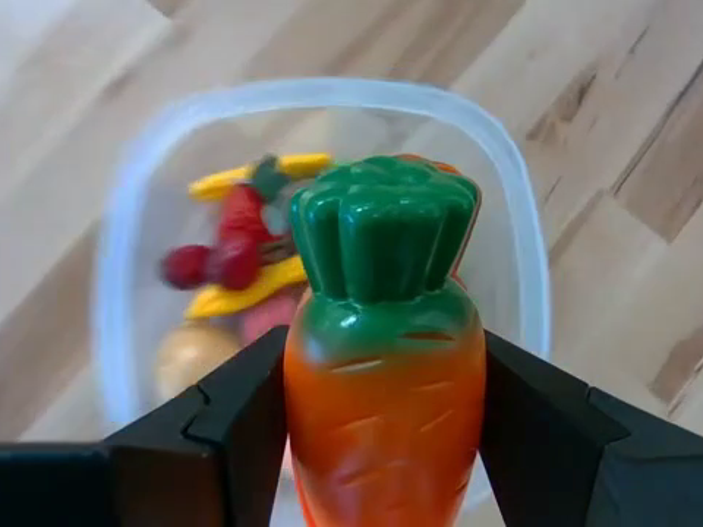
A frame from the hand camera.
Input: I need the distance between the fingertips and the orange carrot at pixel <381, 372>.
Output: 3.5 cm
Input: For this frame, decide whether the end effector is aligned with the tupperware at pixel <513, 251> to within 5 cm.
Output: No
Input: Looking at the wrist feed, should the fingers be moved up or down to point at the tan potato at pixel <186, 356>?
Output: Down
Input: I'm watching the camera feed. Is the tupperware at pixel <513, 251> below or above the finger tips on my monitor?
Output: Above
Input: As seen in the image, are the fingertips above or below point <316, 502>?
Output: Above
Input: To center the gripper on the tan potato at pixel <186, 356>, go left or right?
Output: Left
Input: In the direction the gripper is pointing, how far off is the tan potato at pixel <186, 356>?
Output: 6.5 cm
